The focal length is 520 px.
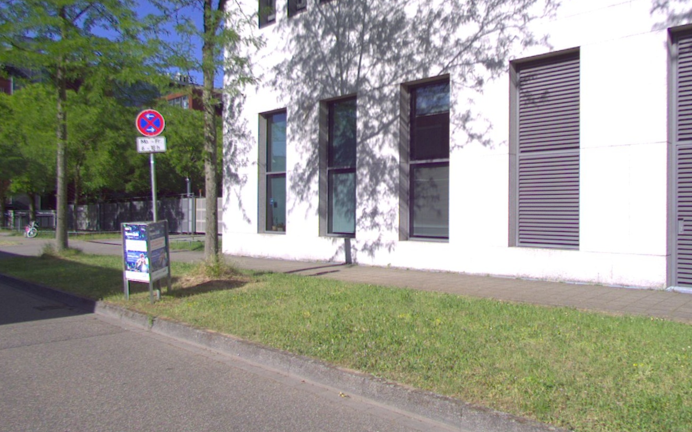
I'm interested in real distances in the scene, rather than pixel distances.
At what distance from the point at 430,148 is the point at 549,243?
17.8 feet

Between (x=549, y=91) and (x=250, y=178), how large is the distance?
10147 mm

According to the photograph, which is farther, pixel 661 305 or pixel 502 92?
pixel 502 92

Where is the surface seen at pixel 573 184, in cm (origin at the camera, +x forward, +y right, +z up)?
(990, 447, 60)

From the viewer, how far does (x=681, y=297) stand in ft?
25.1

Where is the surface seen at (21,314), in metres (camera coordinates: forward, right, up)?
(9.01, -5.25, -1.55)

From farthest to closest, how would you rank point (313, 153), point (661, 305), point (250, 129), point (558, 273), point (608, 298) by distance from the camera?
1. point (250, 129)
2. point (313, 153)
3. point (558, 273)
4. point (608, 298)
5. point (661, 305)

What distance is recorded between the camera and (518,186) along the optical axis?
424 inches

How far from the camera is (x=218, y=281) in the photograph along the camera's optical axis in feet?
32.8

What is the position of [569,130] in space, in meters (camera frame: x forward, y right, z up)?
(9.89, 4.39, 1.63)

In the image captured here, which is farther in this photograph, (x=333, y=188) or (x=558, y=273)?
(x=333, y=188)

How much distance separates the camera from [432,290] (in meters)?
9.18

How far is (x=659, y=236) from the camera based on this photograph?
852 cm

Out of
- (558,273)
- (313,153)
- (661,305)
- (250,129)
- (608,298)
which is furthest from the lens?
(250,129)

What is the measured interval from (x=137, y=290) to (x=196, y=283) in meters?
1.05

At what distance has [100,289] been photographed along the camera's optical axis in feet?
33.5

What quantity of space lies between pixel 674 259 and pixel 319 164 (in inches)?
365

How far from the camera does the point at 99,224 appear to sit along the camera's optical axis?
142 feet

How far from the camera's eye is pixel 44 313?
9.01 meters

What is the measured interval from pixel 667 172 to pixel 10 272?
50.0ft

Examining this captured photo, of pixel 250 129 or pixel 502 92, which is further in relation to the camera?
pixel 250 129

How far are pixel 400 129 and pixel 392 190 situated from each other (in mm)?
1461

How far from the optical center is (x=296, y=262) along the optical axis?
51.1 ft
